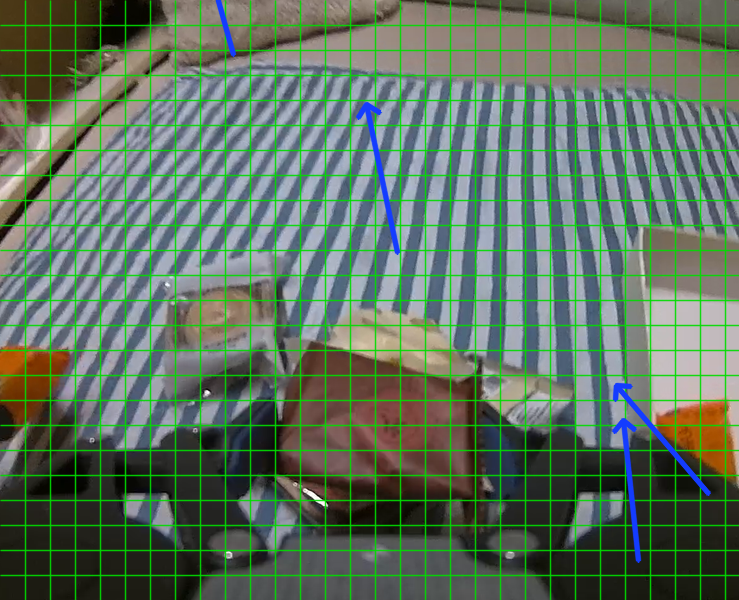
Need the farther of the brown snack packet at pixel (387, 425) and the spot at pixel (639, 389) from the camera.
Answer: The spot at pixel (639, 389)
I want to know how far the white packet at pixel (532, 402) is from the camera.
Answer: 22.0 cm
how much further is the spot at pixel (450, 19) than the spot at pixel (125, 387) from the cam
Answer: 36.6 cm
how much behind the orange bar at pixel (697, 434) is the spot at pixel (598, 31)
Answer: 39.6 cm
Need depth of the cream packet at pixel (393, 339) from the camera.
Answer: 22.0 cm
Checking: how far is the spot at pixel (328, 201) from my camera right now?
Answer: 36.6 cm
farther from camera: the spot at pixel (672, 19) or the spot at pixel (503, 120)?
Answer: The spot at pixel (672, 19)
